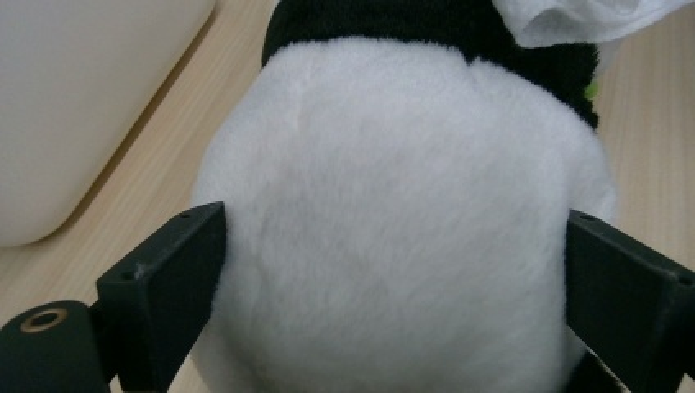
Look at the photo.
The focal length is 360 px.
1. the depth at pixel x=672, y=108?
18 centimetres
2. Could you tell me how far apart pixel x=510, y=238 and pixel x=281, y=208 really are?
5 centimetres
3. For this image, is pixel x=510, y=238 less than 4 centimetres away from the camera? (yes/no)
no
4. What distance separates pixel x=651, y=61 from the camera?
19 centimetres
